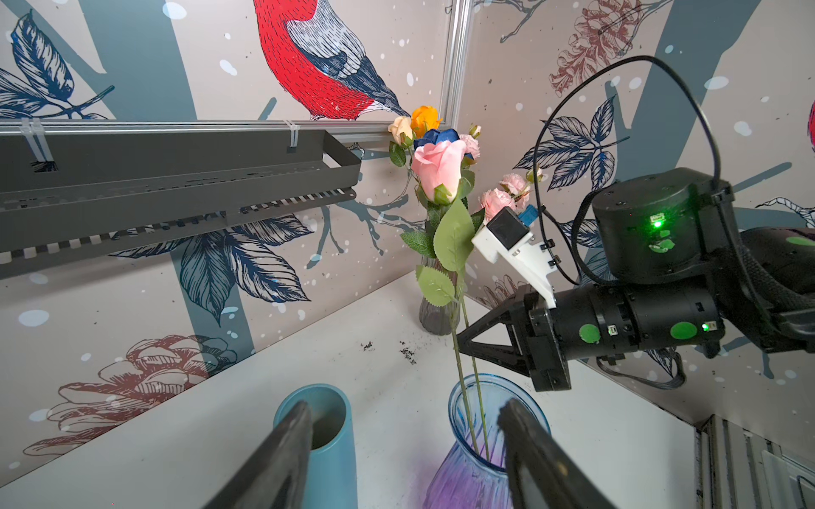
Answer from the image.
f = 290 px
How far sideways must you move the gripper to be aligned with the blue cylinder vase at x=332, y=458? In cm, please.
Left by 6.4 centimetres
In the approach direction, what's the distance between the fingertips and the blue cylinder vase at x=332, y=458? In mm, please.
90 millimetres
